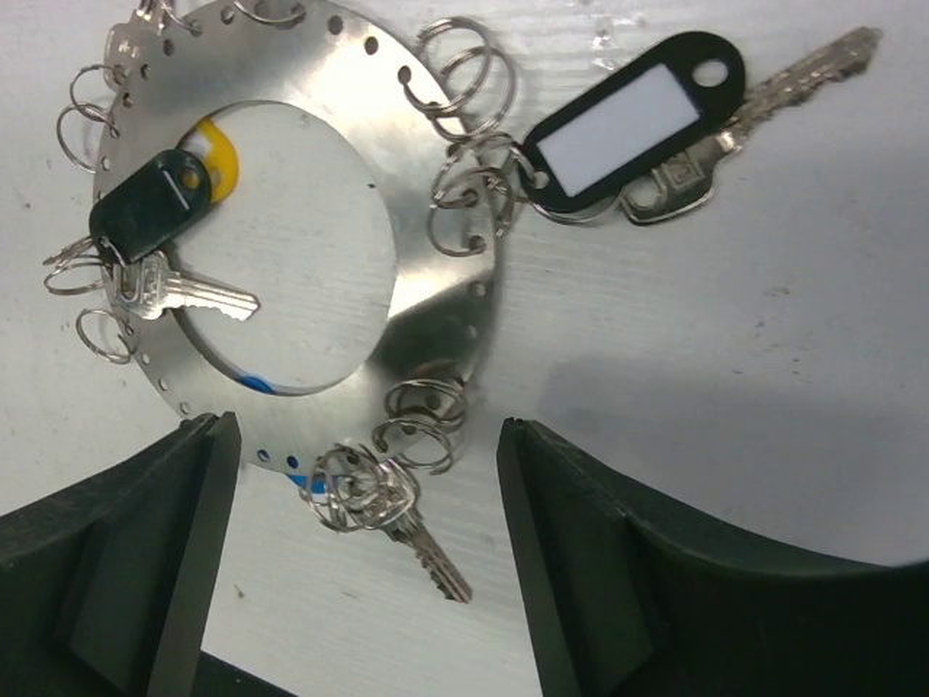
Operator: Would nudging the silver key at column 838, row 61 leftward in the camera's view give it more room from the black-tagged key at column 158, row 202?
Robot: no
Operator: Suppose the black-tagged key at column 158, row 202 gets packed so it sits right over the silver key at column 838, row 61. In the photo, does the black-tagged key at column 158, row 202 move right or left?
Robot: right
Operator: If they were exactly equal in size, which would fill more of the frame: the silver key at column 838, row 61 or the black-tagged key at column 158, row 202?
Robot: the silver key
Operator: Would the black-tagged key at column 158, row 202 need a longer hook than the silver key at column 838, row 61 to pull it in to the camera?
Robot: yes
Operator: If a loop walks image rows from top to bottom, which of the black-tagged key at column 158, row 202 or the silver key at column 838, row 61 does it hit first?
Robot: the silver key
